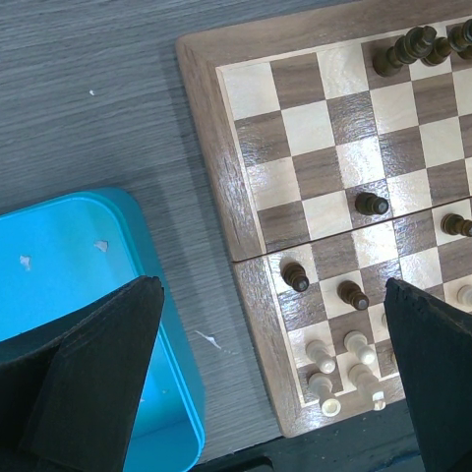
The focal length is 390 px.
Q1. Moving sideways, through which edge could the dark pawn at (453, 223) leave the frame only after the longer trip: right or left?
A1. left

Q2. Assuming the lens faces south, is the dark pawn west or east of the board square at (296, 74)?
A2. west

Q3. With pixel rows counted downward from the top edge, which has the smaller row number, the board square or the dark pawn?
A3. the board square

